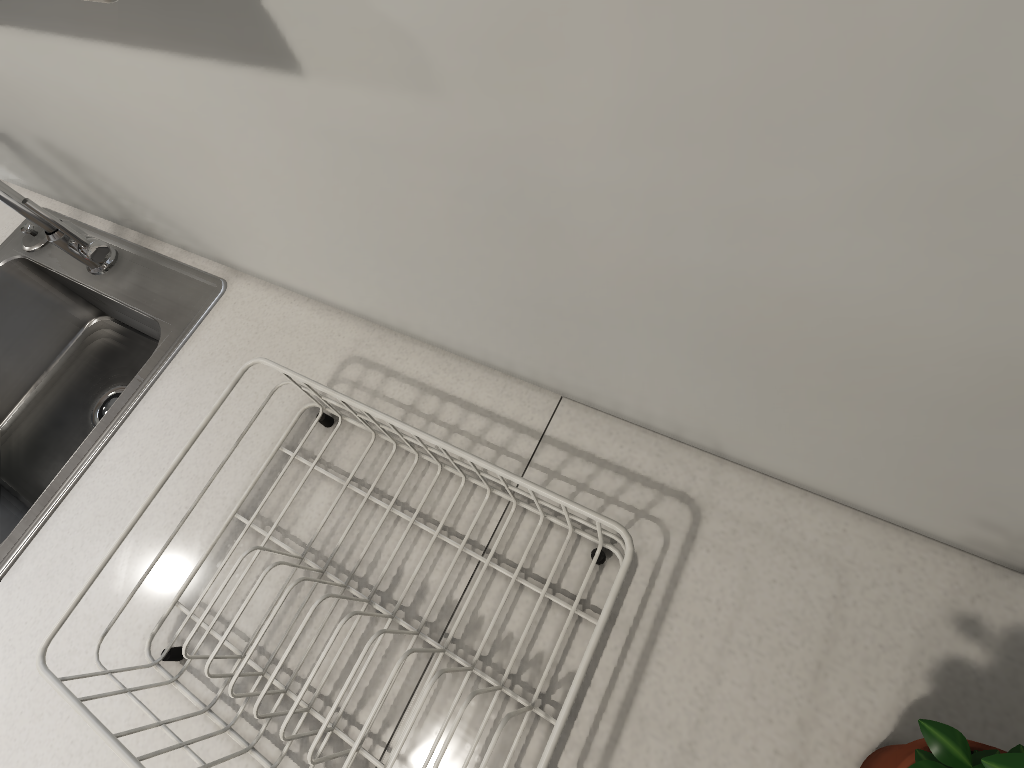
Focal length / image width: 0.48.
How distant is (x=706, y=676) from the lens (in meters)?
0.433

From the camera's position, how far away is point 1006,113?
0.154 metres

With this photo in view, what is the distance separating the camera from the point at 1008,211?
17.8cm

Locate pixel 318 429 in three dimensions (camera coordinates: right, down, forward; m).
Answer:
(-0.233, 0.055, 0.620)

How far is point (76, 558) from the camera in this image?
0.617m

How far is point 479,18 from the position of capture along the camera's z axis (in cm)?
20.9

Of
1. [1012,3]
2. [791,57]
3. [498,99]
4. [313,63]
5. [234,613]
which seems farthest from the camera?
[234,613]

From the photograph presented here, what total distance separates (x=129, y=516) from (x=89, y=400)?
18.90 inches

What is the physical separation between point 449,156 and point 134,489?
2.012ft

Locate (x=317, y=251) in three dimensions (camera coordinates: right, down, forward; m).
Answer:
(-0.203, -0.139, 0.538)

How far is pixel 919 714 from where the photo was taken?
39.4 cm

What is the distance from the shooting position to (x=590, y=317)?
1.263 feet

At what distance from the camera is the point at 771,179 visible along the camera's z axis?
0.211 meters

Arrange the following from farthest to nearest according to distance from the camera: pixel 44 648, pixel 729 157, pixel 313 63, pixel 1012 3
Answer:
pixel 44 648
pixel 313 63
pixel 729 157
pixel 1012 3

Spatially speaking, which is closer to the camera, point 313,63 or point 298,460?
point 313,63

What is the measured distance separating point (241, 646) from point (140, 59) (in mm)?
527

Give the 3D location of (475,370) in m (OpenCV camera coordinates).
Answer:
(-0.043, -0.016, 0.607)

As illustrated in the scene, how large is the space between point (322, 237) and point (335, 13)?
27.5cm

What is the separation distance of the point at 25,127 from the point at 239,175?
0.428 m

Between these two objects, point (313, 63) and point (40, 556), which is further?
point (40, 556)

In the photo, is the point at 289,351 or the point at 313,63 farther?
the point at 289,351

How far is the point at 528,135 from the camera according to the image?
25.3 cm

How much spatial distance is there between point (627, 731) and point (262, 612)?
37.8 cm
